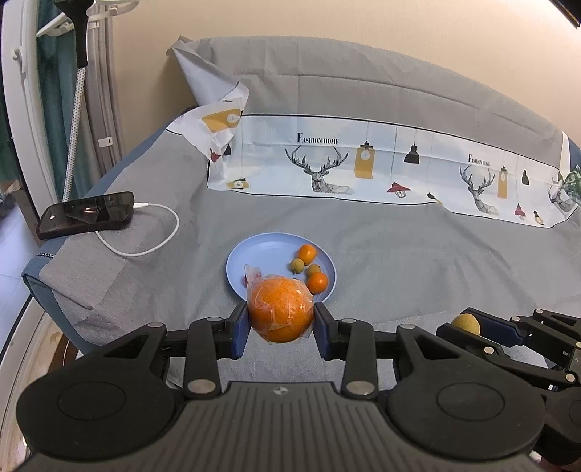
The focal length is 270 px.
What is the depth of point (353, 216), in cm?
66.4
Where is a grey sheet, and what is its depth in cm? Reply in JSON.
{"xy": [416, 264], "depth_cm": 54.6}
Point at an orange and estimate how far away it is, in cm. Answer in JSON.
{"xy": [279, 302], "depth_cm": 12.6}
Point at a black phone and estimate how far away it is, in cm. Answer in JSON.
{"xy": [104, 212], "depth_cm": 31.8}
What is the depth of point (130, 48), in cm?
69.9
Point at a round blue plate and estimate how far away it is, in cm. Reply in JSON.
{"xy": [269, 251], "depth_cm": 53.2}
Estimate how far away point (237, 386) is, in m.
0.06
